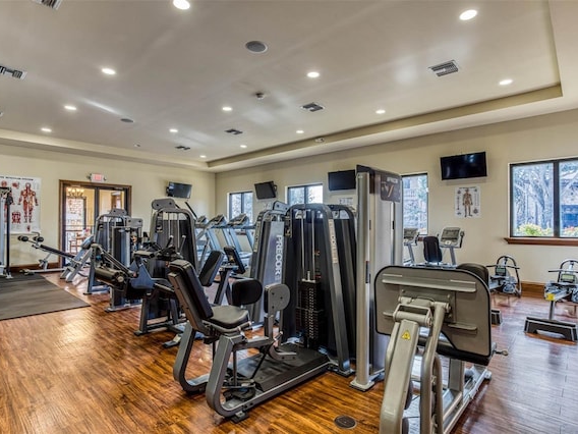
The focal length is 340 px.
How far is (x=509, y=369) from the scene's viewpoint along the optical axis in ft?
9.75

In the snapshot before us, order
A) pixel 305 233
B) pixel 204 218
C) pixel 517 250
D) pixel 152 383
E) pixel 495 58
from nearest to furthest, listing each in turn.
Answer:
pixel 152 383
pixel 305 233
pixel 495 58
pixel 517 250
pixel 204 218

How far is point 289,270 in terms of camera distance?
3.49 meters

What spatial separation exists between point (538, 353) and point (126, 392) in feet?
12.5

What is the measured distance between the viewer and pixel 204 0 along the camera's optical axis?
3.03m

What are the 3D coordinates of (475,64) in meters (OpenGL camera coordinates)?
(2.35, 1.91, -4.20)

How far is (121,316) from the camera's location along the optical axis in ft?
16.0

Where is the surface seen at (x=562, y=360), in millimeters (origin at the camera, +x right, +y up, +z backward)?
(2563, -1341, -3118)

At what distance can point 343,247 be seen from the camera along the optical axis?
3216 mm

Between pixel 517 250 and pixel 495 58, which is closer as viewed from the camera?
pixel 495 58

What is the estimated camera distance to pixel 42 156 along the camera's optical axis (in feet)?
28.5

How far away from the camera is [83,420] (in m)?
2.32

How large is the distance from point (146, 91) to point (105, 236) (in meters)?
2.99

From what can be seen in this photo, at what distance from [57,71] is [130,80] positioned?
2.88ft

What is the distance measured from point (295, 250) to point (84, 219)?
8333 millimetres

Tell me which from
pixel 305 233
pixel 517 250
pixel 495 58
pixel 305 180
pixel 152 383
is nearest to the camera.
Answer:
pixel 152 383

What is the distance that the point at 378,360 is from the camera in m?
2.88

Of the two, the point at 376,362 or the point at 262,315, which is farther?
the point at 262,315

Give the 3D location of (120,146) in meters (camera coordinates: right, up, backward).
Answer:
(-4.41, 1.86, -8.97)

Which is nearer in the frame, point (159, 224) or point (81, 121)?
point (159, 224)

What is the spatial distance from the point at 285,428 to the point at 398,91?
15.4 feet

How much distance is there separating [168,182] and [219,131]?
13.9 feet

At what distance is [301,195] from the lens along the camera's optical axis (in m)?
9.60
